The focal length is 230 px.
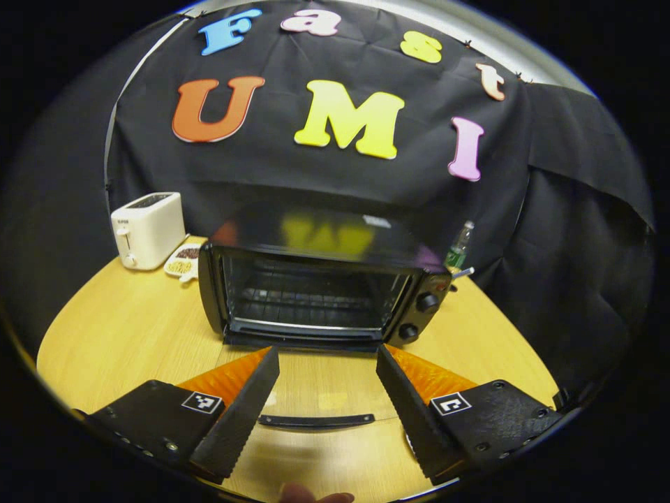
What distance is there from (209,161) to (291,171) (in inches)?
10.87

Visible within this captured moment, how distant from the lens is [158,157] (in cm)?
51.7

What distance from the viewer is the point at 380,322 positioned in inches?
13.24

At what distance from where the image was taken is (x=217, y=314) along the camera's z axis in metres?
0.26

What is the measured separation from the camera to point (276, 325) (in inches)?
12.21

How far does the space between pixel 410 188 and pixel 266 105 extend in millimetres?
568

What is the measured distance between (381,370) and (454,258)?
56.9 cm

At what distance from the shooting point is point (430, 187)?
27.70 inches

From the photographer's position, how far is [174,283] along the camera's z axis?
0.38m

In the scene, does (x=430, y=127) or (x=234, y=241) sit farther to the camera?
(x=430, y=127)

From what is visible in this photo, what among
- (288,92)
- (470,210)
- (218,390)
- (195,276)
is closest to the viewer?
(218,390)

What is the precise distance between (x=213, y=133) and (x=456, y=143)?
0.83 meters

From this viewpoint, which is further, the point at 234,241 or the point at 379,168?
the point at 379,168

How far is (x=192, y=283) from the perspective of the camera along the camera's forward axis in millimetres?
400

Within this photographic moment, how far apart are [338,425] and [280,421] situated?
0.07 meters

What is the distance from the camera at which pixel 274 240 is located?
26.6 cm

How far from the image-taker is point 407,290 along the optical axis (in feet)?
0.93

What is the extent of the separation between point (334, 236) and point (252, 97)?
62.0cm

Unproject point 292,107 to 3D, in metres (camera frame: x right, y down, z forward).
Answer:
(-0.129, -0.507, 0.546)

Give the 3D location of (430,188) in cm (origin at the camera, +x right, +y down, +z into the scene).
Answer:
(33.6, -25.4, 70.5)

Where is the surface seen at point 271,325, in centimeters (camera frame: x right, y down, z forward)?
(-9.5, 12.5, 30.8)

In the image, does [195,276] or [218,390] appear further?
[195,276]

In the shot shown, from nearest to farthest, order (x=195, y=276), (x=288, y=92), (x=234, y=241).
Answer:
(x=234, y=241), (x=195, y=276), (x=288, y=92)
